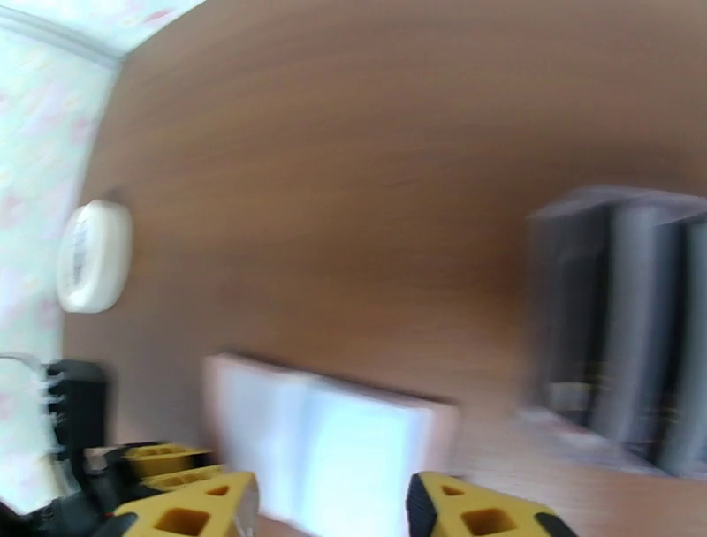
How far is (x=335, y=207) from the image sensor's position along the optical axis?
8.52 inches

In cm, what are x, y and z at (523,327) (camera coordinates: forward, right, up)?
(16.6, 8.5, -1.7)

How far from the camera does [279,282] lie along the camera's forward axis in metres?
0.231

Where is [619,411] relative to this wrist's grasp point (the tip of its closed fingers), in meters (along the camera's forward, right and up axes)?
(0.011, 0.095, 0.006)

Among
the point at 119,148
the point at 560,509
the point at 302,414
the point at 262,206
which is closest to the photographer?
the point at 560,509

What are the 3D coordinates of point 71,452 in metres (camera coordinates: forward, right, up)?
(0.154, -0.164, -0.094)

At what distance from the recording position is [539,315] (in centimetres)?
16.2

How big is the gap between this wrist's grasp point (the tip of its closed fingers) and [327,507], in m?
0.140

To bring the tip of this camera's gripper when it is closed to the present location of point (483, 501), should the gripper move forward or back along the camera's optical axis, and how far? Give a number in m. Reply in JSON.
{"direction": "back", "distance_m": 0.020}

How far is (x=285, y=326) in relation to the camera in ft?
0.745

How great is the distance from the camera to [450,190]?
18.6cm

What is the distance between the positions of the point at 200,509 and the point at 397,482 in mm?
146

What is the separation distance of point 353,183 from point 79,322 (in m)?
0.391

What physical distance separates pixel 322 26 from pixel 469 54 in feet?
0.407

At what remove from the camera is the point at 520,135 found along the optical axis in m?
0.170

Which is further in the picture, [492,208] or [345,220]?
[345,220]

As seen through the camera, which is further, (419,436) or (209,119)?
(209,119)

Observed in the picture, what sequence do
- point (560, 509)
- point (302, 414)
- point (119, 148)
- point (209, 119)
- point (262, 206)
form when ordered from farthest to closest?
point (119, 148) → point (209, 119) → point (262, 206) → point (302, 414) → point (560, 509)

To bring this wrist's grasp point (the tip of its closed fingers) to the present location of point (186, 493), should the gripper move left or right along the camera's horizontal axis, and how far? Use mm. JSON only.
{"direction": "left", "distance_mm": 39}

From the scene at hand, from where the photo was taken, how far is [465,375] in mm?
178

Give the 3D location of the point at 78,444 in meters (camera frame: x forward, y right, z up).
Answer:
(0.155, -0.156, -0.088)

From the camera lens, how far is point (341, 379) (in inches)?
8.21

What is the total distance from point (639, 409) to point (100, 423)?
9.99 inches

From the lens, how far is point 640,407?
97 millimetres

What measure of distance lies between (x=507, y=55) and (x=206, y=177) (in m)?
0.237

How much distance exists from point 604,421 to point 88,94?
2.433 feet

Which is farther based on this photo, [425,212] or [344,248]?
[344,248]
